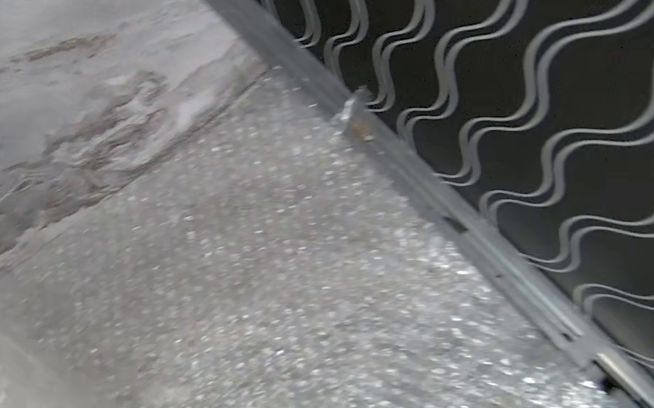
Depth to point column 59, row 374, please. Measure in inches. 9.8 in from the camera.
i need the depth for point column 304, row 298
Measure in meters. That's 0.308 m.
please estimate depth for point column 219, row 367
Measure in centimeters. It's 27.7 cm away.
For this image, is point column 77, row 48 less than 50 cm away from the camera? Yes.
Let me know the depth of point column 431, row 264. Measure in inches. Close to 13.3 in.
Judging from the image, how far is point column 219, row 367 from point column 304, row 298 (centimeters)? Around 6.9 cm, point to point.
